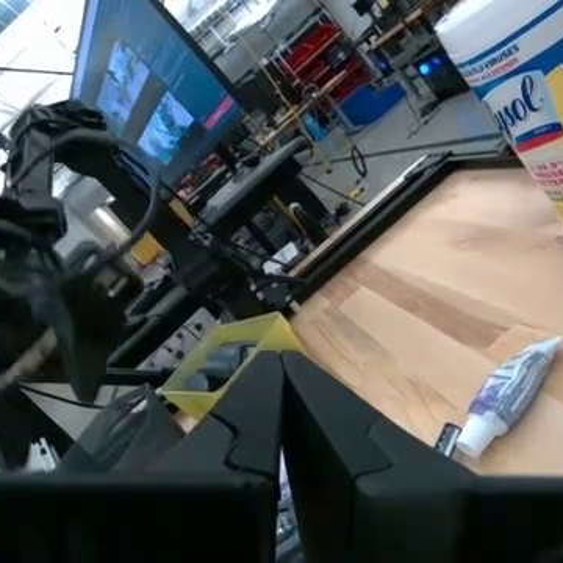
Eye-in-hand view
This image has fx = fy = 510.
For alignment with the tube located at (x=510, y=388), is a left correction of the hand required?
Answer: No.
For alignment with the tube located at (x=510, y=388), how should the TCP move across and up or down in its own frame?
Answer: Right: 0.169 m, down: 0.121 m.
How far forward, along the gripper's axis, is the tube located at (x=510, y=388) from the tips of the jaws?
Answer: 0.184 m.
